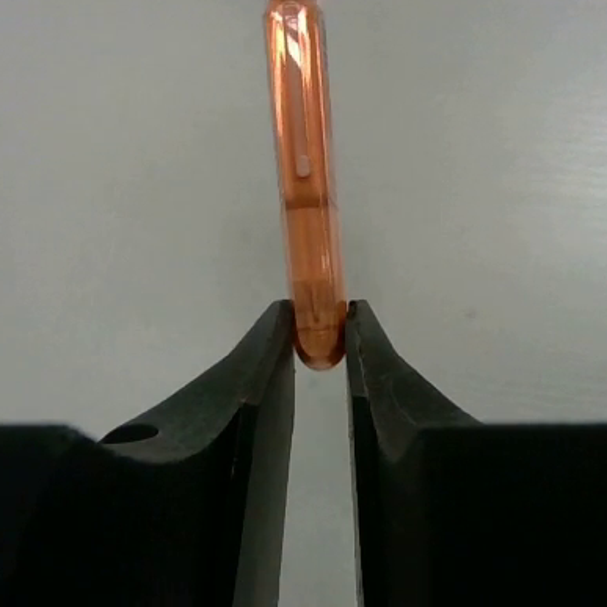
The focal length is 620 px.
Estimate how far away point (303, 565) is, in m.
0.256
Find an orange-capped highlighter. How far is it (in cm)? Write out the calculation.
Position in the image: (295, 35)
Edge pixels: (280, 182), (332, 178)
Apparent size = sqrt((332 - 280)**2 + (182 - 178)**2) = 52 px
Physical size ~ 1.1 cm
Depth = focal length * physical size / apparent size = 620 * 1.1 / 52 = 13.1 cm
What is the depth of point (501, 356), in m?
0.246
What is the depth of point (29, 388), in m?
0.309
